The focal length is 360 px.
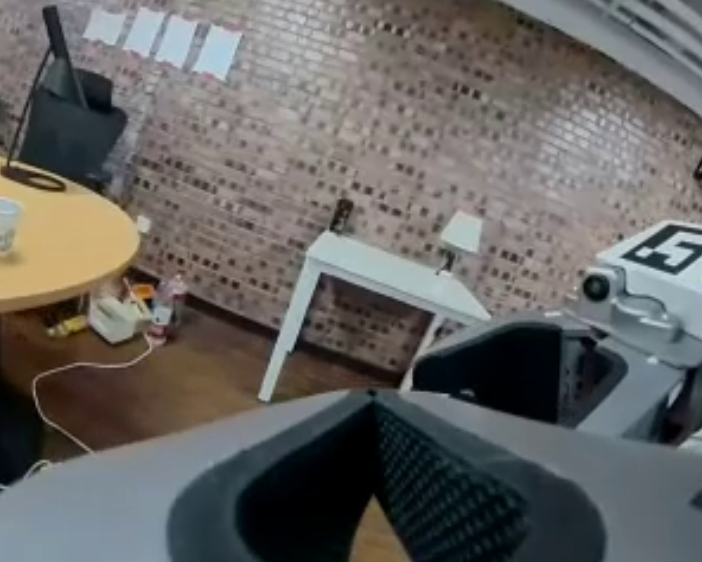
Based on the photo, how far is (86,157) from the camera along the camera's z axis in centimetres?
144.9

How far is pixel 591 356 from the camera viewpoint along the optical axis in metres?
0.17

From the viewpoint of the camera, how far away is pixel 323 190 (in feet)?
6.22

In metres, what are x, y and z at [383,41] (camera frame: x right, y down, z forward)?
(0.166, -1.288, 1.661)

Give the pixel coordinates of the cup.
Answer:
(1,226)

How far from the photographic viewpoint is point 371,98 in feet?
5.74

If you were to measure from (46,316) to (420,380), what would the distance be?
1900 millimetres

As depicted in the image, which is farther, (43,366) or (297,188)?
(297,188)

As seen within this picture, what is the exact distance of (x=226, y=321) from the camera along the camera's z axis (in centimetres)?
210.0

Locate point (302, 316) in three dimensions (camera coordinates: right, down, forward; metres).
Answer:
(-0.208, 0.154, 1.541)

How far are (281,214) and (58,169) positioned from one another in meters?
1.16

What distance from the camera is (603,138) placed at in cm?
171.1

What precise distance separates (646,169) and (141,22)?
10.667 ft

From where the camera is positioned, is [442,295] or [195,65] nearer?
[442,295]

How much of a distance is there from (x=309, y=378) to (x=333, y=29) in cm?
190.6

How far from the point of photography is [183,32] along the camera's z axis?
66.17 inches

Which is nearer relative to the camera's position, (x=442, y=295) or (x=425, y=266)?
(x=442, y=295)

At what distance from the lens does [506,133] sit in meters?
1.75
